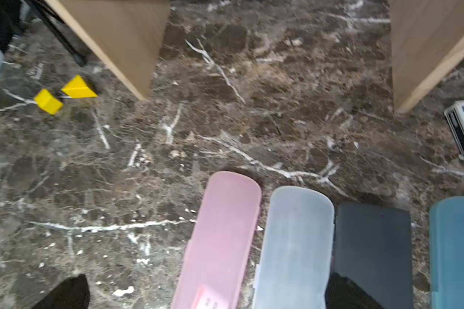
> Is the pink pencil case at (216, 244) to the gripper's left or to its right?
I'm going with right.
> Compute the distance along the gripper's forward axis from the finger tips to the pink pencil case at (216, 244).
Approx. 16.8 cm.
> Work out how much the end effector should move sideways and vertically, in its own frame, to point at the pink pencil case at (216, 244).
Move 1.5 cm to the right and 15.7 cm down.
